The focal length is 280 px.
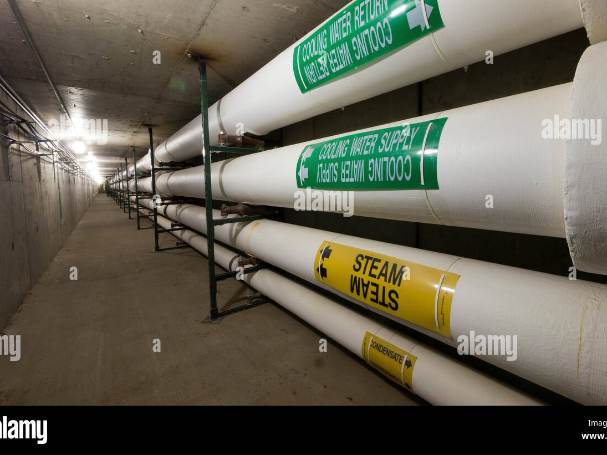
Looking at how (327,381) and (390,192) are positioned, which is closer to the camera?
(390,192)

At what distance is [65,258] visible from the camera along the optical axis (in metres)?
4.80

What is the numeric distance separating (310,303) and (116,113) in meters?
4.10

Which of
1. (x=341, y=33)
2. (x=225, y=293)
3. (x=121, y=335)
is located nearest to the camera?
(x=341, y=33)

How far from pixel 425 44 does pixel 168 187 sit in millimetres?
4575

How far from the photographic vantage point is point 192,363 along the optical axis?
6.21 ft

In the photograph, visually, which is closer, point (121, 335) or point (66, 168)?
point (121, 335)

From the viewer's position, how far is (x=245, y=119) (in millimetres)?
2222

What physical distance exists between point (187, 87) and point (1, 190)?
188 centimetres

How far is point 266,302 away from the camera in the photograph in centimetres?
275

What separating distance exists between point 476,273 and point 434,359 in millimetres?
499

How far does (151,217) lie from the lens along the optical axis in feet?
28.5

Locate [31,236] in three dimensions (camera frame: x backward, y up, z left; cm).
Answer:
(-353, -10, 312)

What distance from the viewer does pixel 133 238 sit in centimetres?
645

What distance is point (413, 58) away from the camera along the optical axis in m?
1.08

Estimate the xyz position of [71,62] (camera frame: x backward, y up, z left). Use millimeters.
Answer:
(-2545, 1388, 1936)

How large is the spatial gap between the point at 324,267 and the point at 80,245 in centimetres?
611

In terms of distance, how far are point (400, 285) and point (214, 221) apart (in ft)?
5.89

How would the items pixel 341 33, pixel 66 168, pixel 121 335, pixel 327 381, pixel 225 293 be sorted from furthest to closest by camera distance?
pixel 66 168, pixel 225 293, pixel 121 335, pixel 327 381, pixel 341 33

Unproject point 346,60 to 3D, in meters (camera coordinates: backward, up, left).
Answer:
(-1.30, 0.77, -0.20)

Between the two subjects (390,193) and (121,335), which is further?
(121,335)

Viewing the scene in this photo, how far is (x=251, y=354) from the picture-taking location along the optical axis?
1950 mm

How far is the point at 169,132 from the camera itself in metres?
5.69
